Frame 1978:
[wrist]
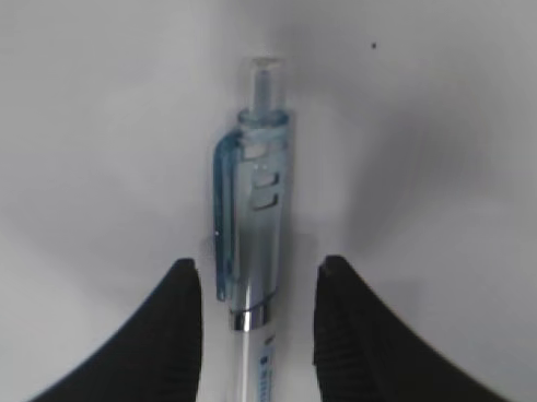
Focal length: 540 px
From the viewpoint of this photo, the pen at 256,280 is 125 mm away.
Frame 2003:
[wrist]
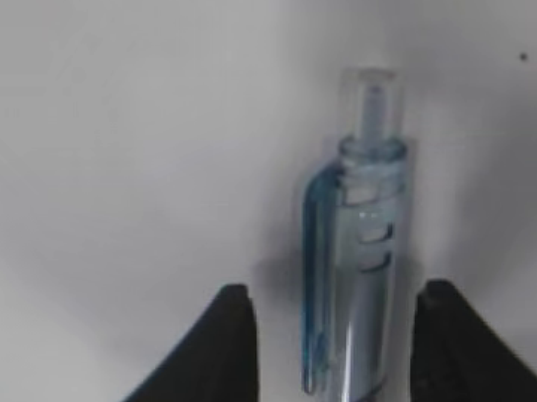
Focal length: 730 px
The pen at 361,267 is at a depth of 117 mm.
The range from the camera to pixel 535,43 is 106 mm.
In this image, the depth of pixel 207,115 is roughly 120 mm.
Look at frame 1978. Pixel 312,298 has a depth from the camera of 138 mm.
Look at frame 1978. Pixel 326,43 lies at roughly 108 mm from the camera.
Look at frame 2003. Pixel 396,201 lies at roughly 113 mm from the camera.
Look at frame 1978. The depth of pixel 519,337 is 141 mm.
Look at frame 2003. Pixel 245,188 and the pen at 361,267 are 24 mm apart.
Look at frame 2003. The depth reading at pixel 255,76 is 115 mm.
